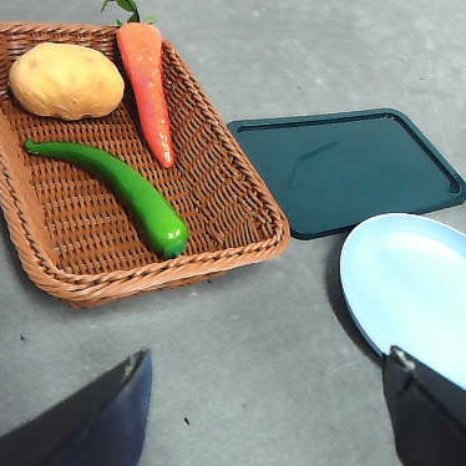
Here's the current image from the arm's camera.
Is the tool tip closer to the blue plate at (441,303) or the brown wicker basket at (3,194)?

brown wicker basket

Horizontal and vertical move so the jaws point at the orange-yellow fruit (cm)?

left by 16.9; up by 4.2

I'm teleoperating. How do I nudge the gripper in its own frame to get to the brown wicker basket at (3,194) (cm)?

left by 17.2; down by 2.2; forward by 24.3

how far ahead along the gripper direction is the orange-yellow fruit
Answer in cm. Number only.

37.2

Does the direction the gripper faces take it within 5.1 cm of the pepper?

no

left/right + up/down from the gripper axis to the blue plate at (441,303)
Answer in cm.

right by 16.2; down by 16.0

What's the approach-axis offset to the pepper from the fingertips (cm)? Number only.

32.2

